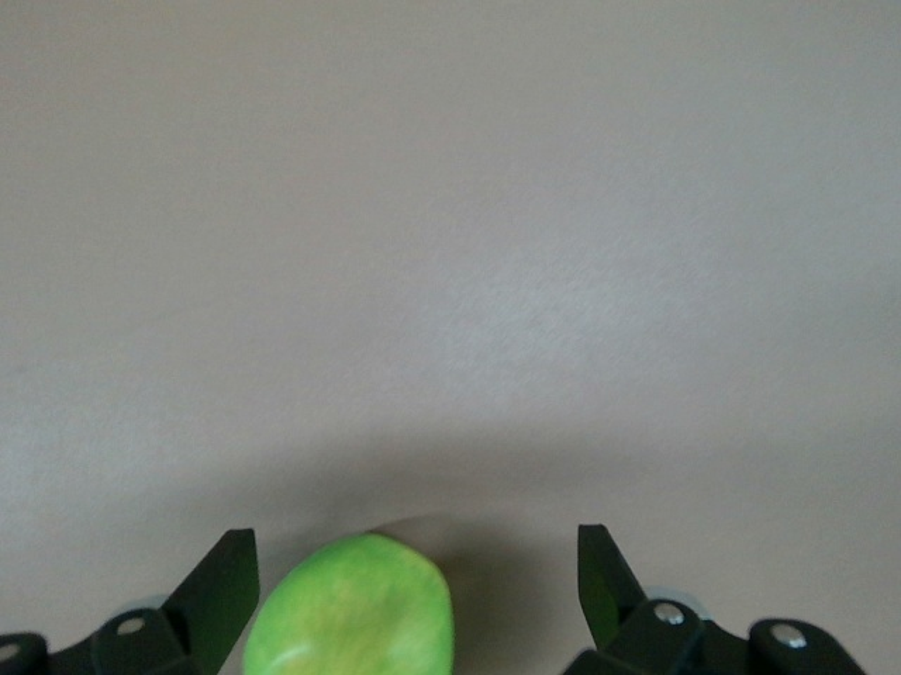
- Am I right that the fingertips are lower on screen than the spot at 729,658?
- No.
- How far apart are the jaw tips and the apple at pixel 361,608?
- 2.0 in.
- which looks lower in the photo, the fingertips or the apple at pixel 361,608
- The apple at pixel 361,608.
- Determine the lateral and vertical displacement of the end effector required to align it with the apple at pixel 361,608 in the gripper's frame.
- Left by 0.9 in, then down by 1.5 in.
